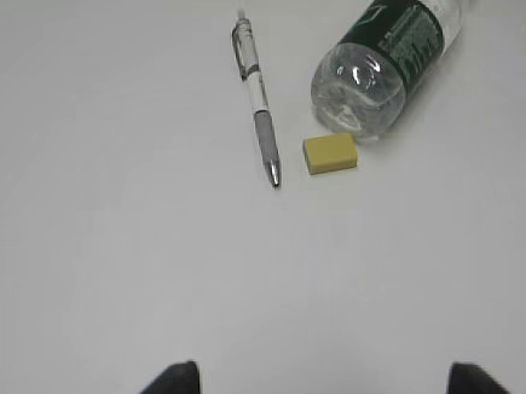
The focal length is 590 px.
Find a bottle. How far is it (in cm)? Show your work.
Location: (393, 51)
Opposite edges: (355, 24), (424, 73)
Apparent size = sqrt((424 - 355)^2 + (73 - 24)^2) = 85 px
Actual size: about 5.3 cm
Distance = focal length * actual size / apparent size = 590 * 5.3 / 85 = 36.8 cm
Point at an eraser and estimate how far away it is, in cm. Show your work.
Location: (329, 152)
Opposite edges: (304, 157), (357, 149)
Apparent size = sqrt((357 - 304)^2 + (157 - 149)^2) = 54 px
Actual size: about 3.4 cm
Distance = focal length * actual size / apparent size = 590 * 3.4 / 54 = 37.1 cm
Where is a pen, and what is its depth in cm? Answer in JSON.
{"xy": [256, 99], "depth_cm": 39.4}
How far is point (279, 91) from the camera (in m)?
0.41
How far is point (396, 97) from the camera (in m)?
0.36
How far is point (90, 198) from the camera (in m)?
0.36
